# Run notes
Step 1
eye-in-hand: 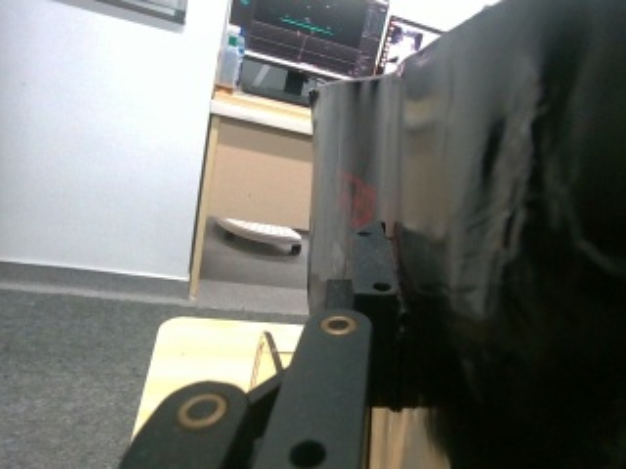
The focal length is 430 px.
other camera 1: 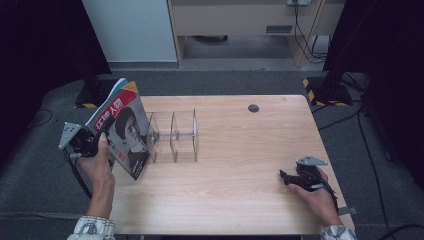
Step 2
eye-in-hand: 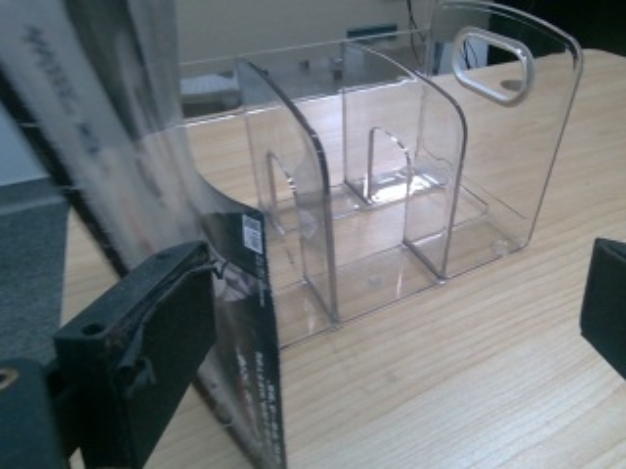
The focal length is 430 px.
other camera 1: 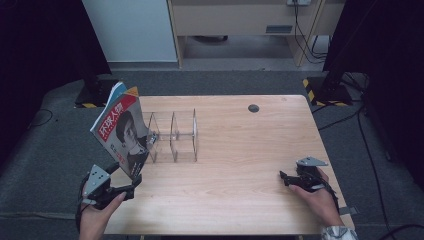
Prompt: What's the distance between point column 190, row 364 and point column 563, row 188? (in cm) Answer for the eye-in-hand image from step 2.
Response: 38

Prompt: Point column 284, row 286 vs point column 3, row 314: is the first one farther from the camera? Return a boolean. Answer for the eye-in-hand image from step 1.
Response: true

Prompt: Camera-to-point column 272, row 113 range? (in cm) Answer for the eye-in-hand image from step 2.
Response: 24

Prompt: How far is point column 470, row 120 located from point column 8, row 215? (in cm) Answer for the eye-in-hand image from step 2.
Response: 161

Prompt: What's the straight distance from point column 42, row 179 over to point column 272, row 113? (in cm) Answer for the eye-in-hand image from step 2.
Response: 155

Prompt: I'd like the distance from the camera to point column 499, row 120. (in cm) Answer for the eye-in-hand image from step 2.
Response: 29

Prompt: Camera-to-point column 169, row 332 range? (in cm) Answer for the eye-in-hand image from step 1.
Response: 44

